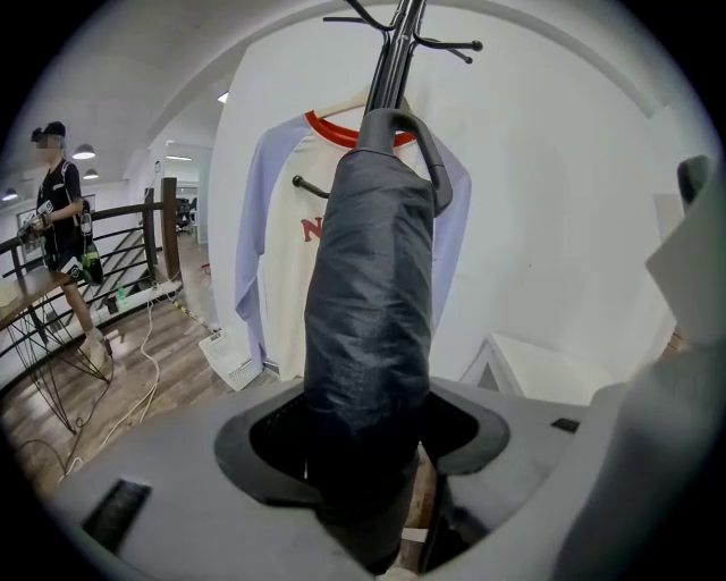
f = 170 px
line length point column 387, row 394 to the umbrella near column 369, row 306 ... 4.2 centimeters
the umbrella near column 369, row 306 z-depth ... 7.6 centimeters
camera range gap point column 219, row 339 over point column 390, row 343 ... 87.6 centimeters
camera range to point column 330, row 422 ... 7.3 centimeters
Distance (point column 281, row 230, point column 330, row 422) ... 33.8 centimeters
nearer of point column 278, row 146 and point column 387, row 394 ... point column 387, row 394
